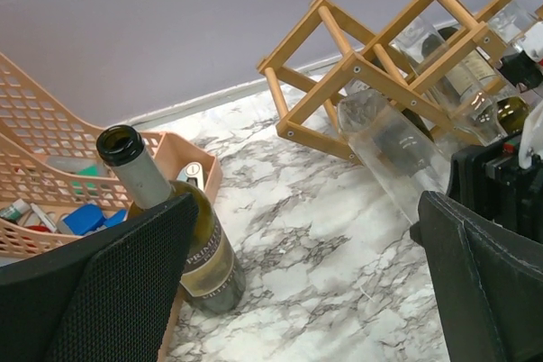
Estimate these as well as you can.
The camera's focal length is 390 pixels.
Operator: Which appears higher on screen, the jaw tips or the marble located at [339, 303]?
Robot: the jaw tips
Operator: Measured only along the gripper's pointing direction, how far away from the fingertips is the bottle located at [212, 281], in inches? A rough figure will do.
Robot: 3 in
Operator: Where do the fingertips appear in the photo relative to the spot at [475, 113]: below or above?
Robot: below
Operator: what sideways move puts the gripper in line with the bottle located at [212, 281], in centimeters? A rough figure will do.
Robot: left 11 cm
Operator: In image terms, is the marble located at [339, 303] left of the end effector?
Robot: no
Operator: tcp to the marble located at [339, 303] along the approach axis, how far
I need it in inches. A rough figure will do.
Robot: 3 in
